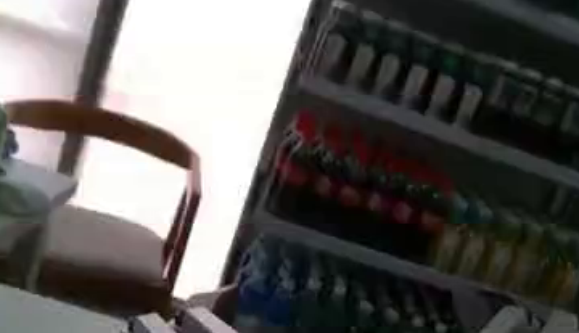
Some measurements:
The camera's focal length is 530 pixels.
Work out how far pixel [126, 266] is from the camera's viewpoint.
133.2 cm
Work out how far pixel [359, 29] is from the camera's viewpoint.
128.0 cm
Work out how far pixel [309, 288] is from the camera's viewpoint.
133.4 cm
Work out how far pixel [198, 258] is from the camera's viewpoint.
195.6 cm
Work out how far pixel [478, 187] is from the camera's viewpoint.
164.5 cm
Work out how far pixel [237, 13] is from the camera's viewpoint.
180.5 cm
